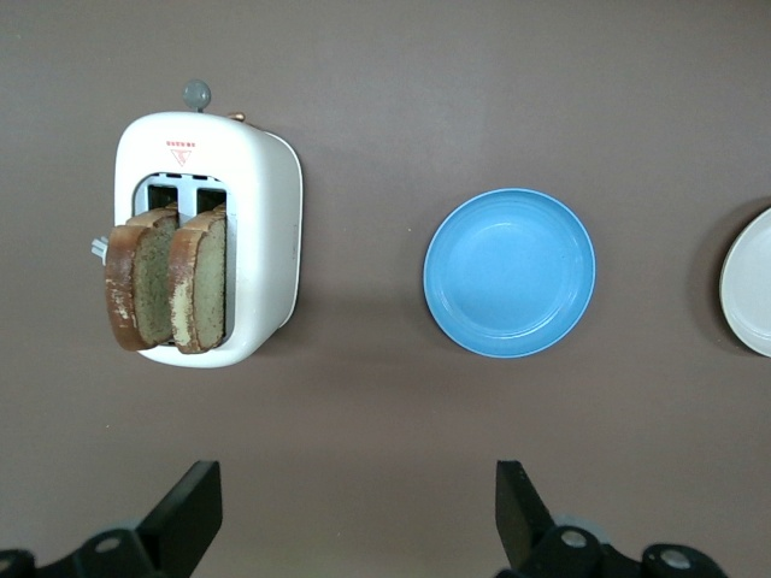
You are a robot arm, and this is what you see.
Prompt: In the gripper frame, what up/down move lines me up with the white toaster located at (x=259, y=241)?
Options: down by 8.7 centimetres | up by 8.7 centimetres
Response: up by 8.7 centimetres

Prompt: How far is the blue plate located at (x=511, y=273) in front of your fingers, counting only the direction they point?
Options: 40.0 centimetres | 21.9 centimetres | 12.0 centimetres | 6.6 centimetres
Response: 40.0 centimetres

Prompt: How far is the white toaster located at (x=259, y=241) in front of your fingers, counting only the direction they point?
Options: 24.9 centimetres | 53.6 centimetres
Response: 24.9 centimetres

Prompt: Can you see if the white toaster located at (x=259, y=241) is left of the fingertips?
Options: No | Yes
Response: Yes

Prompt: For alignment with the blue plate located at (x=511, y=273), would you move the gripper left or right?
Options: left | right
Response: right

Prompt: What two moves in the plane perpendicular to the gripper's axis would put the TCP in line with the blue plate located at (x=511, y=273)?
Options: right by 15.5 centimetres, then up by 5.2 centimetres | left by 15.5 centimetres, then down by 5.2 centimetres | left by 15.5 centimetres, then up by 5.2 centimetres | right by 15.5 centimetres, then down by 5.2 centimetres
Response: right by 15.5 centimetres, then up by 5.2 centimetres

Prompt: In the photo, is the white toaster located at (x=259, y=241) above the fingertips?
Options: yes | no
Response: yes

